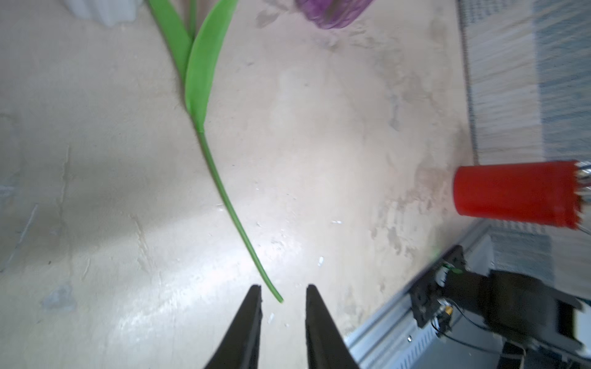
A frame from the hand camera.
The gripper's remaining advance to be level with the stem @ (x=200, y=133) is 0.11 m.
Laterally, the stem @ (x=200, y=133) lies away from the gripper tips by 0.07 m to the left.
